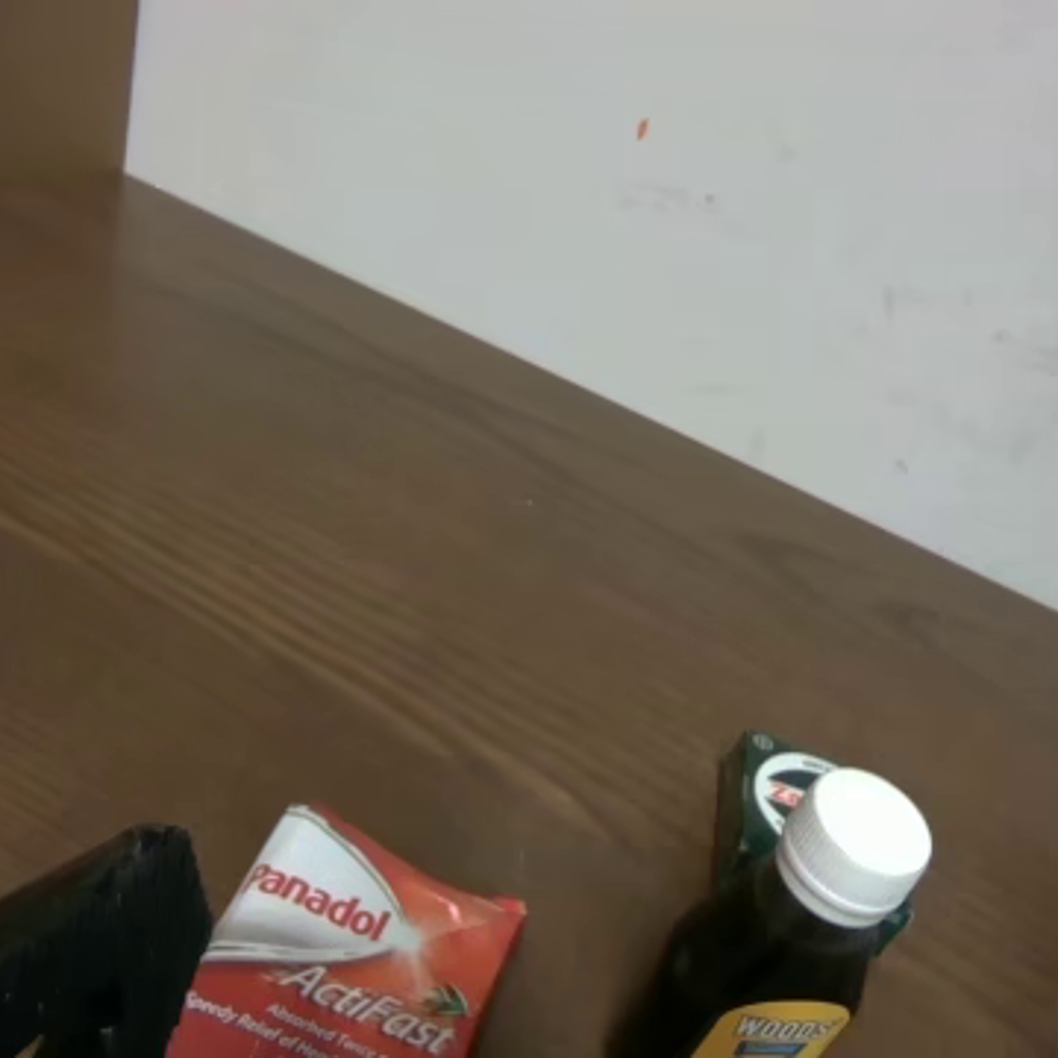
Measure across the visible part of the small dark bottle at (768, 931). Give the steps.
Actual span ≈ 4.0 cm
Edges: (710, 897), (862, 986)
Span in pixels = √((862 - 710)² + (986 - 897)²) = 176 px
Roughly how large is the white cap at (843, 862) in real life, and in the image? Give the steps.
Actual span ≈ 3.4 cm
Edges: (809, 910), (897, 788)
Span in pixels = √((897 - 809)² + (910 - 788)²) = 150 px
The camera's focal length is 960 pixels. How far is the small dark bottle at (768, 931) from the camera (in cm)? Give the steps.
Distance = focal length × actual span / span in pixels = 960 × 4.0 / 176 = 21.8 cm
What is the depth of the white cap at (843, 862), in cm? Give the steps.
Distance = focal length × actual span / span in pixels = 960 × 3.4 / 150 = 21.8 cm
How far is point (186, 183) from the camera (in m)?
0.66
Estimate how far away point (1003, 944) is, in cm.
34.7
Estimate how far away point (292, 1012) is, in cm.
20.5
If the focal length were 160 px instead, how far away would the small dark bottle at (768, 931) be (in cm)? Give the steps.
Distance = focal length × actual span / span in pixels = 160 × 4.0 / 176 = 3.6 cm
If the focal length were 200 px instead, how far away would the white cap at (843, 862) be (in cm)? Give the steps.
Distance = focal length × actual span / span in pixels = 200 × 3.4 / 150 = 4.5 cm
